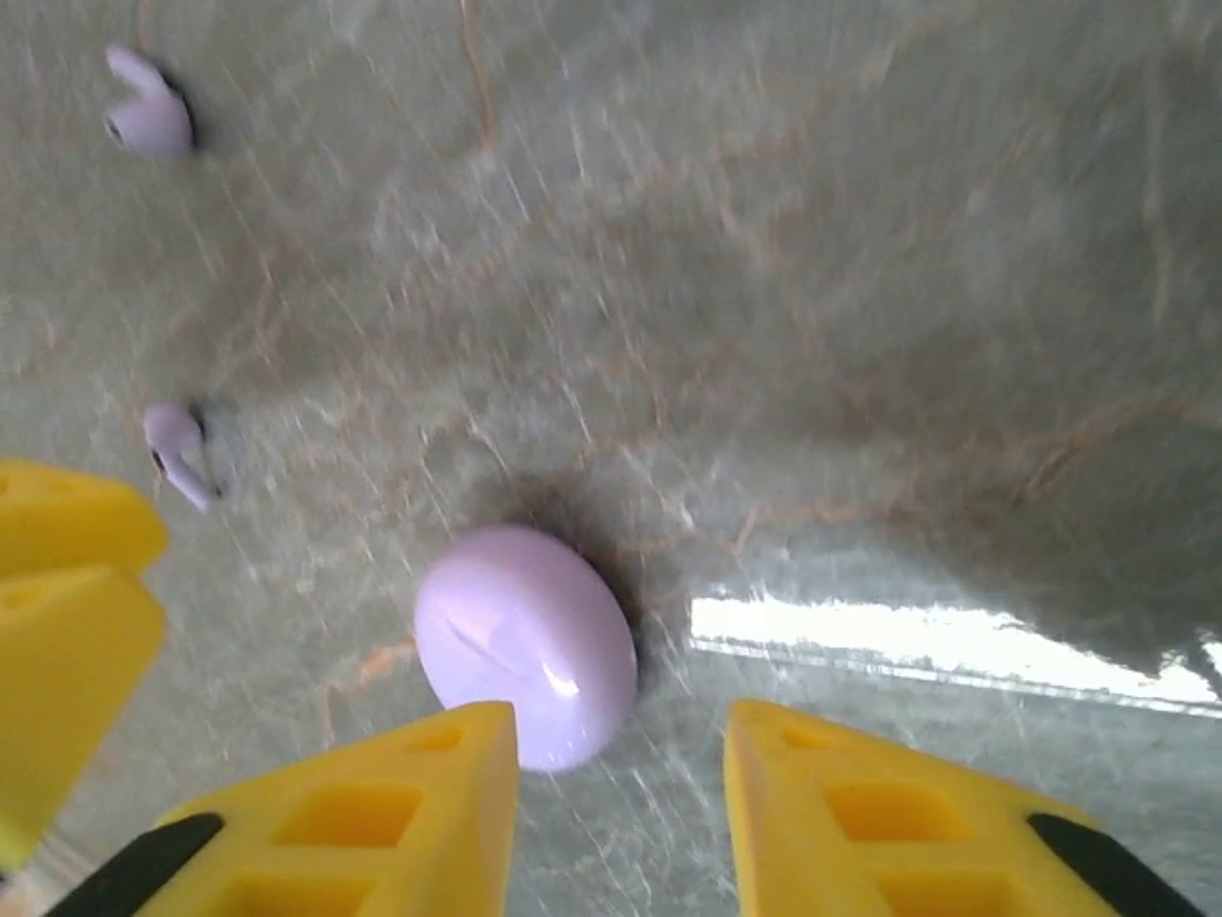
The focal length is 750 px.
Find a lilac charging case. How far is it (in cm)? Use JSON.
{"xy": [520, 625], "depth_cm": 13.1}
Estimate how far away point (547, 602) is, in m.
0.130
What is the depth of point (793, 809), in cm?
6.4
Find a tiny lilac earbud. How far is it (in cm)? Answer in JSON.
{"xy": [149, 125], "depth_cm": 16.5}
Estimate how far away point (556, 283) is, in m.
0.129
